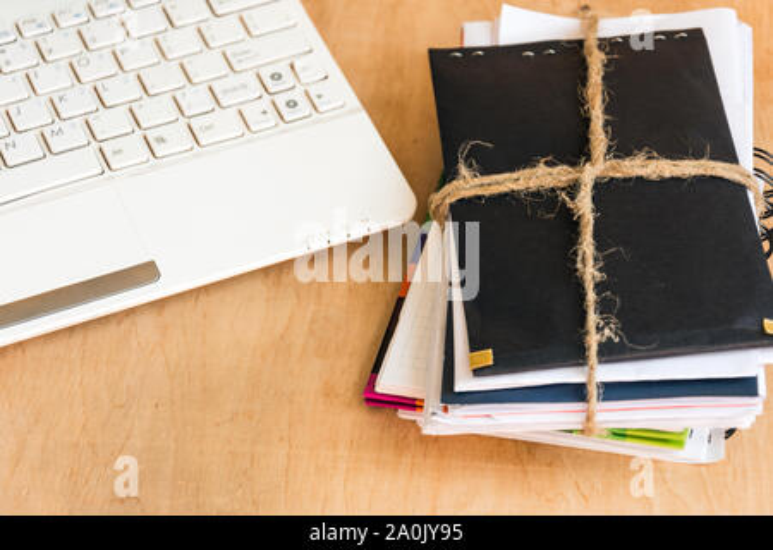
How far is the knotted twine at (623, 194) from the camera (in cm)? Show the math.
Edges: (591, 16), (591, 426)
Actual span ~ 15.6 cm
Span in the image = 426 - 16 = 410 px
Focal length ~ 1770 px
Depth = focal length * actual span / span in the image = 1770 * 15.6 / 410 = 67.3 cm
